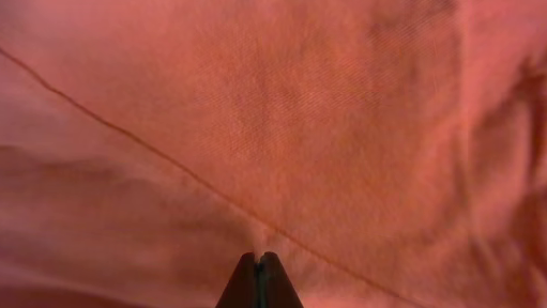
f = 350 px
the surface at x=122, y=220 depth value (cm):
11
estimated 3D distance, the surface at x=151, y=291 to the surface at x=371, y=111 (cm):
9
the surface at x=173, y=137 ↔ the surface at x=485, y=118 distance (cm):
9
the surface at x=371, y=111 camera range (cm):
10
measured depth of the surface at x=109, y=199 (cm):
10
